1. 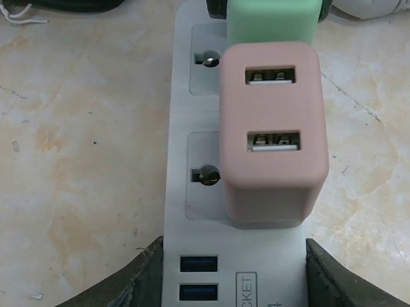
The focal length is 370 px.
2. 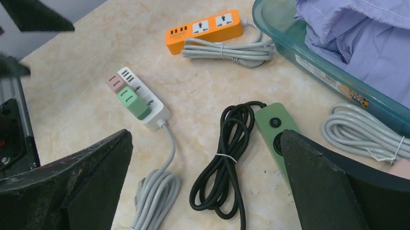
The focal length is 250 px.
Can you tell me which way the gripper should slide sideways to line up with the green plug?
left
